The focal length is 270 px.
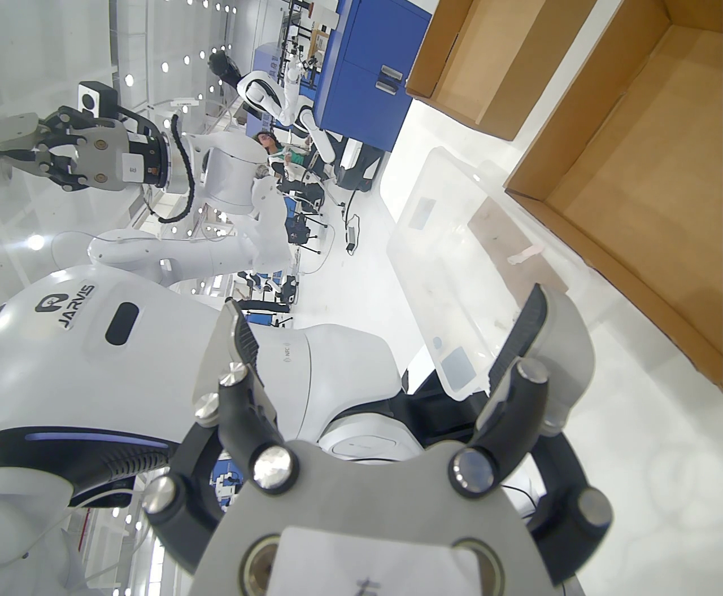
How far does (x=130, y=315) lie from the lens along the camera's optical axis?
345 mm

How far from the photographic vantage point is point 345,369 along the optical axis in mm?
501

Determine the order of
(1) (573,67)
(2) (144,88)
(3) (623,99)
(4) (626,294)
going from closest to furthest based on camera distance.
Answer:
(4) (626,294) → (3) (623,99) → (1) (573,67) → (2) (144,88)

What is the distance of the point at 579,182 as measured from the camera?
29.3 cm

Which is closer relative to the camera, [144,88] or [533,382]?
[533,382]

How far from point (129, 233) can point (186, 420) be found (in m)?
0.34

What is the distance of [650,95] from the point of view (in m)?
0.24

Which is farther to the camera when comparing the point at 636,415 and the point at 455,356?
the point at 455,356

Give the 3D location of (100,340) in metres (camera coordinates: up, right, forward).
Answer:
(-0.069, -0.325, 0.296)

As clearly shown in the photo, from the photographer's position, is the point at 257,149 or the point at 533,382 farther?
the point at 257,149

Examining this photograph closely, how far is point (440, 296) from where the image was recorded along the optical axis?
1.585 feet

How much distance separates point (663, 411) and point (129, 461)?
0.59m

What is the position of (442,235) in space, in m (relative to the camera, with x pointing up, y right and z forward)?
(0.087, 0.130, 0.496)

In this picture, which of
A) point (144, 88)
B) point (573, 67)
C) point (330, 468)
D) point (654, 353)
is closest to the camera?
point (330, 468)

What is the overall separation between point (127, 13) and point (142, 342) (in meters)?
5.33

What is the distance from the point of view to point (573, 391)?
7.7 cm

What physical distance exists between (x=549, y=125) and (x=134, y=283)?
0.56 metres

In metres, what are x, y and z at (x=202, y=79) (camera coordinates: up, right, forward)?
(3.924, -3.296, 4.911)

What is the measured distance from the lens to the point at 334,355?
50.6 cm

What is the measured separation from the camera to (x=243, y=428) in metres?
0.07

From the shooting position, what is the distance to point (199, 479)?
6.9 centimetres

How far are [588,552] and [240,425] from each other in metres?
0.09

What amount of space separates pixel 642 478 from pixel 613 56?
0.38m
